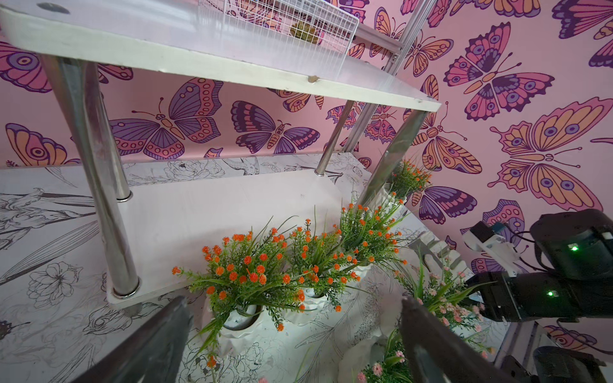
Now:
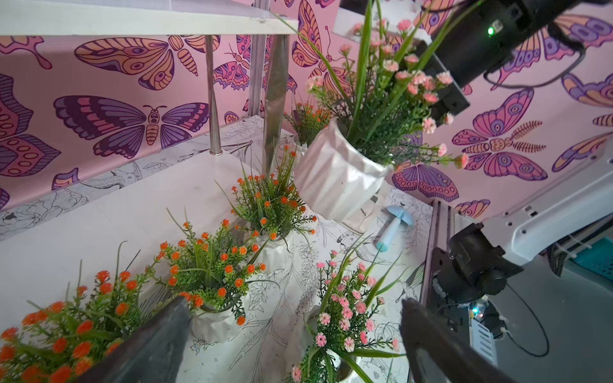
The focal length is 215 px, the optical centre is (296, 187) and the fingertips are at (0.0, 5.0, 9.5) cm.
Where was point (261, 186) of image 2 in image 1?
[365, 216]
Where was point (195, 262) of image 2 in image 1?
[315, 250]
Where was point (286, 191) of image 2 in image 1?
[382, 229]
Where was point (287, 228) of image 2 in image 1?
[379, 259]
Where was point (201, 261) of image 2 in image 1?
[319, 251]
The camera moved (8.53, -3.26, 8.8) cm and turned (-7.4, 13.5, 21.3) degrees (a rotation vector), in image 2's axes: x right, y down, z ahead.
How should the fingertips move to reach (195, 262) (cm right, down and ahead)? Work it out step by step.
Same point in image 1: (315, 250)
Lens distortion: small
With the camera's turn undone = (315, 250) rotated by (7.4, -13.5, -21.3) degrees = (281, 220)
Disparity in x = 281 - 195 = 86 px
Pixels from centre = 281 - 296 = -15 px
Depth = (focal length · move right - pixels from centre · move ahead) / disparity = (215 · 8.53 - (-15) · 8.8) / 86 = (1833.95 - (-132)) / 86 = 1965.95 / 86 = 22.9 cm
Right of the camera ≈ -10.7 cm
Down from the camera ≈ 7.5 cm
Offset = (right, down, depth) - fingertips = (-10.7, 7.5, 22.9) - (0.0, 5.0, 9.5) = (-10.7, 2.5, 13.4) cm
Would the fingertips close on that exact spot? no
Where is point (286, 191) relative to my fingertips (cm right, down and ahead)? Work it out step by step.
Same point in image 1: (382, 229)
Lens distortion: small
With the camera's turn undone = (382, 229) rotated by (7.4, -13.5, -21.3) degrees = (331, 177)
Disparity in x = 331 - 286 = 45 px
Pixels from centre = 331 - 296 = 35 px
Depth = (focal length · move right - pixels from centre · move ahead) / disparity = (215 · 8.53 - 35 · 8.8) / 45 = (1833.95 - 308) / 45 = 1525.95 / 45 = 33.9 cm
Right of the camera = (x - centre x) · depth / focal length = (286 - 296) · 33.9 / 215 = -1.6 cm
Down from the camera = (y - centre y) · depth / focal length = (191 - 187) · 33.9 / 215 = 0.6 cm
Offset = (right, down, depth) - fingertips = (-1.6, 0.6, 33.9) - (0.0, 5.0, 9.5) = (-1.6, -4.4, 24.4) cm
Would the fingertips close on that exact spot? no
